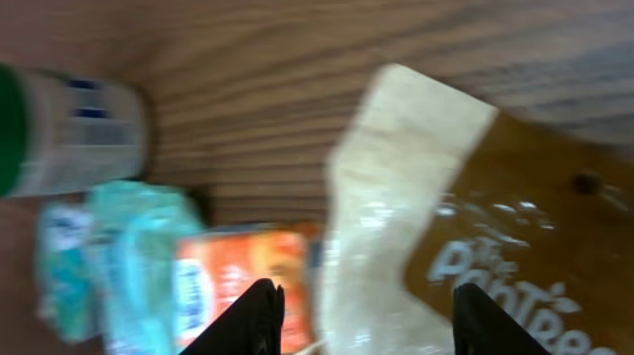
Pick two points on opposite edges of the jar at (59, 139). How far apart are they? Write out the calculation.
Actual size: about 6.1 cm
Edge pixels: (59, 72), (59, 192)
Size in the image = 192 - 72 = 120 px
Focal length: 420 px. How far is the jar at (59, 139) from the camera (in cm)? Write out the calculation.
Distance = focal length * actual size / size in the image = 420 * 6.1 / 120 = 21.4 cm
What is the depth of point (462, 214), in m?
0.126
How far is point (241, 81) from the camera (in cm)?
21.4
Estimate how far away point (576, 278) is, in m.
0.113
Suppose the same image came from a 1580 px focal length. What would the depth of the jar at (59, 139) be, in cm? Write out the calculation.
Distance = focal length * actual size / size in the image = 1580 * 6.1 / 120 = 80.3 cm
